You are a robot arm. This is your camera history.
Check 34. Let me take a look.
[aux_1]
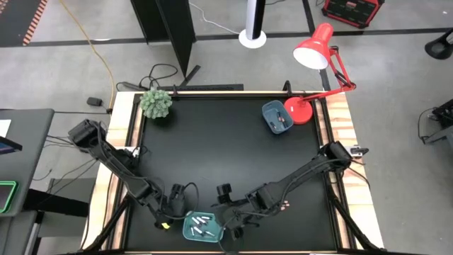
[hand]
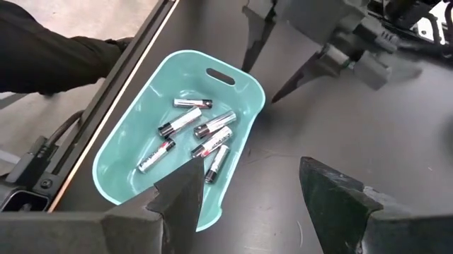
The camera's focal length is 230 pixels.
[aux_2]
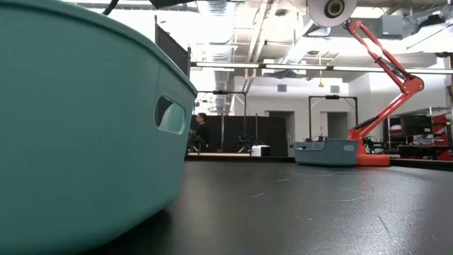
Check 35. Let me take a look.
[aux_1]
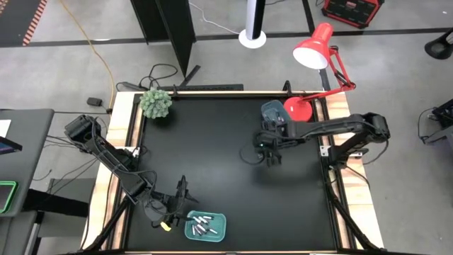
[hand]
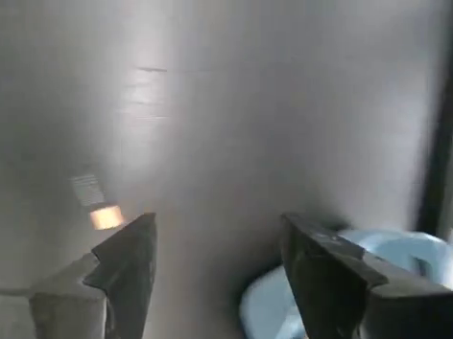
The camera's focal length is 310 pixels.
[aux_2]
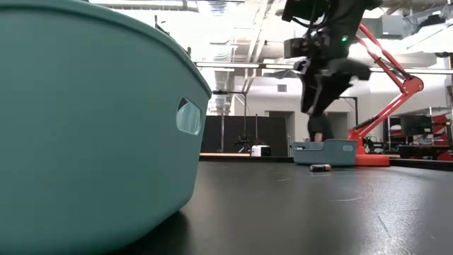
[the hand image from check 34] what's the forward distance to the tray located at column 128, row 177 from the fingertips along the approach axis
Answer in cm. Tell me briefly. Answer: The tray located at column 128, row 177: 8.3cm.
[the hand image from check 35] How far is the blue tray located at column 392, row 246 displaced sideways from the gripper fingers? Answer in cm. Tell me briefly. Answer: 16.4cm to the right, more or less.
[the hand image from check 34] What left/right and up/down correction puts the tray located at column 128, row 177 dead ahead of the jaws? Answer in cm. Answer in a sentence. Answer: Shift it 10.3cm to the left and 5.9cm down.
